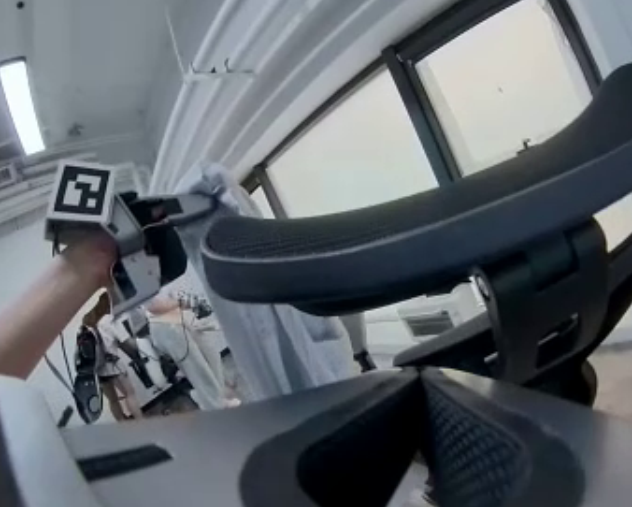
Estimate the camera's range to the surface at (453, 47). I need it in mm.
Roughly 1084 millimeters from the viewpoint.

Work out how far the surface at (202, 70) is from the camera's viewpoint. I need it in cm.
It's about 134.0 centimeters away.

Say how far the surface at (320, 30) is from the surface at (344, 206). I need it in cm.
Approximately 118.1 centimeters.

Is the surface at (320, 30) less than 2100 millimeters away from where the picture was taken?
yes

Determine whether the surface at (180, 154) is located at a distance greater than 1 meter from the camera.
yes

